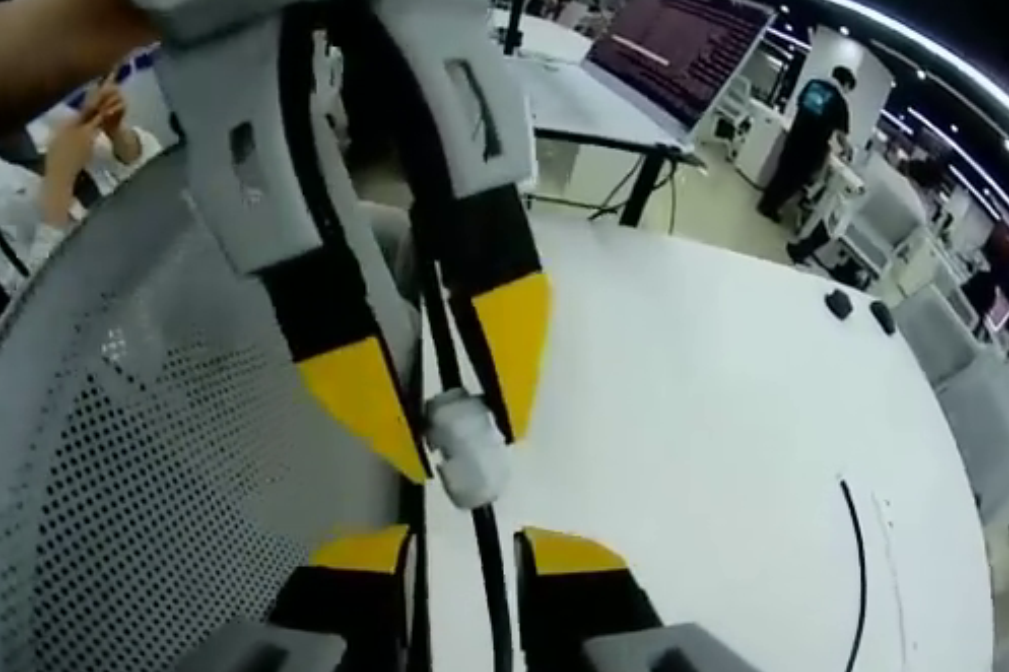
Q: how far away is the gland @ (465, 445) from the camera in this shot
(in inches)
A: 4.0
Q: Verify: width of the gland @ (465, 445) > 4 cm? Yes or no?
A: no
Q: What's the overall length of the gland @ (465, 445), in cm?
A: 3.1
